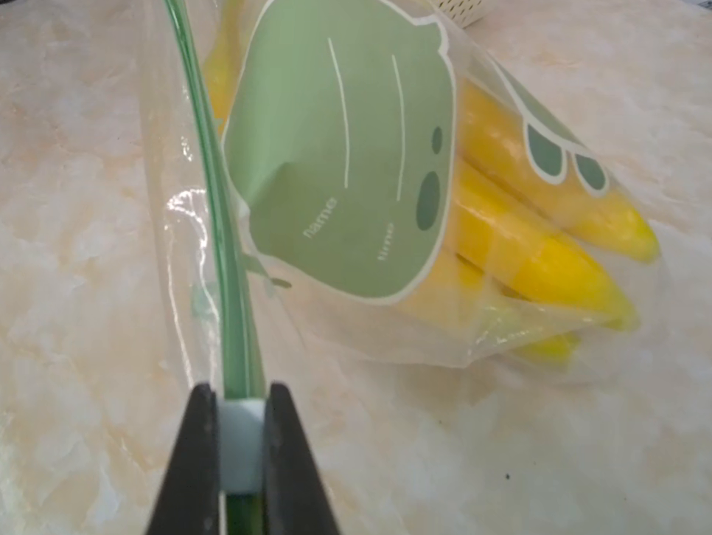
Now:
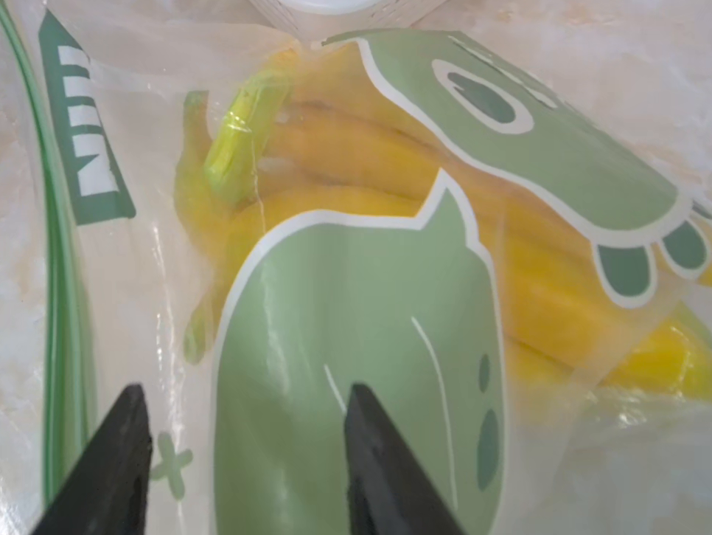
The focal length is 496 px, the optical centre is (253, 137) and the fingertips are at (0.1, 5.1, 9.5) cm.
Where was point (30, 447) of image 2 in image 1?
[66, 397]
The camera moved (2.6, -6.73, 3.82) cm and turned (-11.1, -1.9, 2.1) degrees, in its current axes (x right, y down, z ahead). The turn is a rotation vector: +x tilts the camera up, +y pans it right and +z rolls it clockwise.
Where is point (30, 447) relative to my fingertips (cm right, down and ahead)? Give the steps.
Same point in image 1: (66, 397)
Lens distortion: small
Corrected for the turn = (66, 397) rotated by (11.1, 1.9, -2.1) degrees = (105, 288)
Parallax in y = 288 - 447 = -159 px
Pixels from centre = 288 - 137 = 151 px
Depth = (focal length * move down - pixels from centre * move ahead) / parallax = (496 * (-6.73) - 151 * 3.82) / (-159) = (-3338.08 - 576.82) / (-159) = -3914.9 / (-159) = 24.6 cm
Right of the camera: about -11.1 cm
Down from the camera: about 14.3 cm
Offset = (right, down, depth) - fingertips = (-11.1, 14.3, 24.6) - (0.1, 5.1, 9.5) = (-11.2, 9.2, 15.1) cm
If I closed now, would that point be between the fingertips? no
